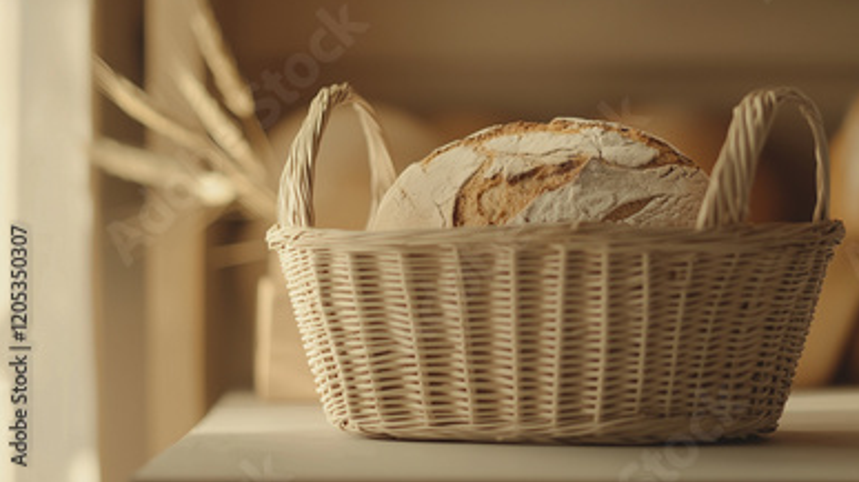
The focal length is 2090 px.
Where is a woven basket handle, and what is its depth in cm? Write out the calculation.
Position in the image: (309, 156)
Endpoints: (283, 225), (367, 103)
Size in the image = √((367 - 283)² + (225 - 103)²) = 148 px
Real size ≈ 9.8 cm
Depth = focal length · real size / size in the image = 2090 · 9.8 / 148 = 138.4 cm
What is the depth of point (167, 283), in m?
1.75
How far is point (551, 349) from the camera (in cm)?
129.9
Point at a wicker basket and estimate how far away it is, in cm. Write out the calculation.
Position in the image: (558, 312)
Endpoints: (296, 316), (811, 307)
Size in the image = √((811 - 296)² + (316 - 307)²) = 515 px
Real size ≈ 32.3 cm
Depth = focal length · real size / size in the image = 2090 · 32.3 / 515 = 131.1 cm
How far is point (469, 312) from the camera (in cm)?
130.3
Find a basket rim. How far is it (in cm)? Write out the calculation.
Position in the image: (560, 234)
Endpoints: (267, 238), (844, 234)
Size in the image = √((844 - 267)² + (238 - 234)²) = 577 px
Real size ≈ 35.7 cm
Depth = focal length · real size / size in the image = 2090 · 35.7 / 577 = 129.3 cm
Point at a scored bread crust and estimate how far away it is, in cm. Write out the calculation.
Position in the image: (549, 181)
Endpoints: (393, 185), (704, 176)
Size in the image = √((704 - 393)² + (185 - 176)²) = 311 px
Real size ≈ 20.1 cm
Depth = focal length · real size / size in the image = 2090 · 20.1 / 311 = 135.1 cm
